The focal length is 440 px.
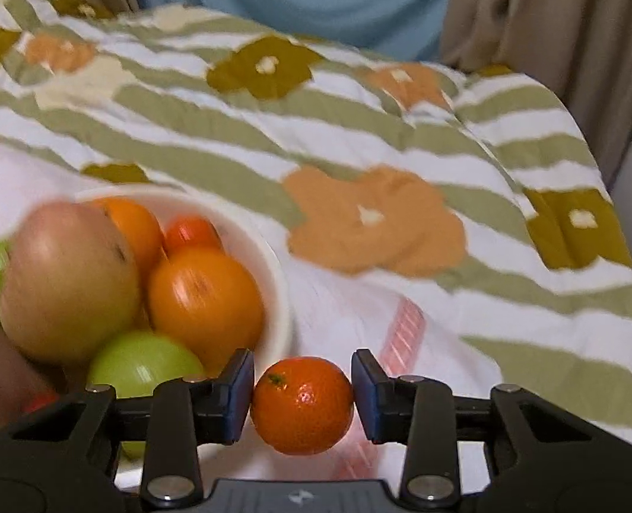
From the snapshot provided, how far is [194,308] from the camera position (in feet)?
0.654

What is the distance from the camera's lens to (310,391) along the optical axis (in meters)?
0.130

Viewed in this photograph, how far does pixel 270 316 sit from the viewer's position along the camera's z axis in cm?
22.1

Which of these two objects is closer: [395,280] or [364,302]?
[364,302]

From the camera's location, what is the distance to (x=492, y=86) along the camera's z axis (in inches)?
36.22

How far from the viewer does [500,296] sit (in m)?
0.525

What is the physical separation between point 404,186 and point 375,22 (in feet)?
2.895

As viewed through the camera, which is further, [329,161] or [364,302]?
[329,161]

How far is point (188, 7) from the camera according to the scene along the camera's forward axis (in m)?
1.150

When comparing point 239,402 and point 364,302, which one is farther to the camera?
point 364,302

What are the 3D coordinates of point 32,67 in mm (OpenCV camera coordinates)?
(-711, -480, 875)

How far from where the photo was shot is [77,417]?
0.080 meters

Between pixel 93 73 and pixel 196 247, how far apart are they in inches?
34.55

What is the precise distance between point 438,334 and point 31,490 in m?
0.249

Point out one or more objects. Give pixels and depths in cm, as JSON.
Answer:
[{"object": "bowl", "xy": [278, 270], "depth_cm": 23.9}, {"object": "small mandarin", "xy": [302, 406], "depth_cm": 12.7}]

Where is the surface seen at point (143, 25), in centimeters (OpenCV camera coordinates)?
(-51.4, -69.7, 113.1)

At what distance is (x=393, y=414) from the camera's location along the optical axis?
10.3 centimetres

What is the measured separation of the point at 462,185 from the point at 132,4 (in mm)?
1396
